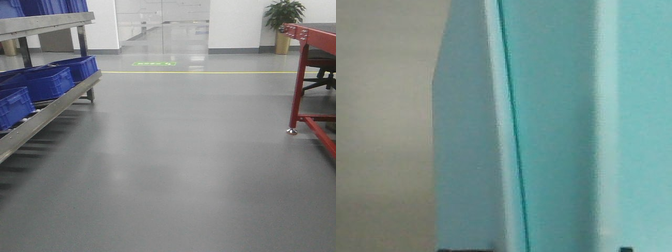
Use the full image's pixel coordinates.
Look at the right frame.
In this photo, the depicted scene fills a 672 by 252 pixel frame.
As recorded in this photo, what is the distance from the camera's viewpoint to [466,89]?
15.2cm

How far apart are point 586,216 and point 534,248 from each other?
20mm

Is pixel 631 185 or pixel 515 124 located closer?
pixel 515 124

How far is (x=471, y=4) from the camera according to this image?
15.3cm

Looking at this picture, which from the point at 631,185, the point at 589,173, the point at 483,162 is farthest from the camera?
the point at 631,185

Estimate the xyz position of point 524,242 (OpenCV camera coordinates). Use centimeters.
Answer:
(0.4, 2.4, 10.7)

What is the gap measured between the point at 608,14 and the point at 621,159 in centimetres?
10.7

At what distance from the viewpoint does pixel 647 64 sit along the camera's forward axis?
0.20 meters

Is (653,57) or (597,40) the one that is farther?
(653,57)

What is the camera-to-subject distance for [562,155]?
0.322 feet

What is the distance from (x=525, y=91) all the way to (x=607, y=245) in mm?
38

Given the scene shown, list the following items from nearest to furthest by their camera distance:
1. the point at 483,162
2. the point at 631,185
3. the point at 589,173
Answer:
the point at 589,173 → the point at 483,162 → the point at 631,185

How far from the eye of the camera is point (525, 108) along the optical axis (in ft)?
0.35

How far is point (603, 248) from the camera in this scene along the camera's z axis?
0.09m

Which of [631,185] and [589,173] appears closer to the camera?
[589,173]

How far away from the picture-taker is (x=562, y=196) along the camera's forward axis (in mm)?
96

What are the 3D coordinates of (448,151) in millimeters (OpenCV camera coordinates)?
(-20, 9, 189)

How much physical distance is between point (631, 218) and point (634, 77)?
53 millimetres

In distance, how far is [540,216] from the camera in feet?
0.34

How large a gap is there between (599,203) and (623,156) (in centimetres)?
10.8

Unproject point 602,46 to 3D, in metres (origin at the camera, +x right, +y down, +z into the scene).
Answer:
(0.017, -0.014, 0.090)

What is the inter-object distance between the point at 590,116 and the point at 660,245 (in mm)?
116

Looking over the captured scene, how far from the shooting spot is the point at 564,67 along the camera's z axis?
0.10 meters
